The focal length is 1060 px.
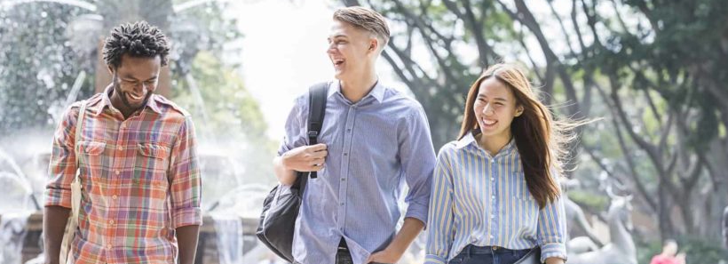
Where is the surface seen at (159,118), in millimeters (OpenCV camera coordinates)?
(-632, -41, 3289)

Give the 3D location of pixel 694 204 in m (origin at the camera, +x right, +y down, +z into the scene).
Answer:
(7.52, 1.64, 24.05)

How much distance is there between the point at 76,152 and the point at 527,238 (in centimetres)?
144

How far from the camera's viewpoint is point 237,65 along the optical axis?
75.9 ft

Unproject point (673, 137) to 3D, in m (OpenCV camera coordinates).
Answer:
(8.88, 0.15, 30.36)

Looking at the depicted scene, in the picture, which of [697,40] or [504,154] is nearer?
[504,154]

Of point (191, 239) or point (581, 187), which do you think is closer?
point (191, 239)

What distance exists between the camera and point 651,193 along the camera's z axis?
1261 inches

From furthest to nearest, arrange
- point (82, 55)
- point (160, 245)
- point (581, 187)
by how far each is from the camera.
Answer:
point (581, 187)
point (82, 55)
point (160, 245)

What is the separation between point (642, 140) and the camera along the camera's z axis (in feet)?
73.8

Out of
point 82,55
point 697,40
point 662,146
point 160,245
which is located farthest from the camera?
point 662,146

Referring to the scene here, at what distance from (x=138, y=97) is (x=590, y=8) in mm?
18788

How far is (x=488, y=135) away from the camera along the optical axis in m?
3.55

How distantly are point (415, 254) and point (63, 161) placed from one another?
16678 millimetres

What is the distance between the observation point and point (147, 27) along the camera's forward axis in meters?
3.41

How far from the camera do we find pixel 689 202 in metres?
23.3

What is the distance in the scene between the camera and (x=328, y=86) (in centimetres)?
366

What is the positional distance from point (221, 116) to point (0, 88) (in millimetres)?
6480

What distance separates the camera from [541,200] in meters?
3.45

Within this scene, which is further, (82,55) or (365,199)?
(82,55)

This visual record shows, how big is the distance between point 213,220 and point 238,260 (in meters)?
1.12

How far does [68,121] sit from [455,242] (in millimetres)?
1284

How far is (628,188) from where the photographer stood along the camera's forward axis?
29199 mm
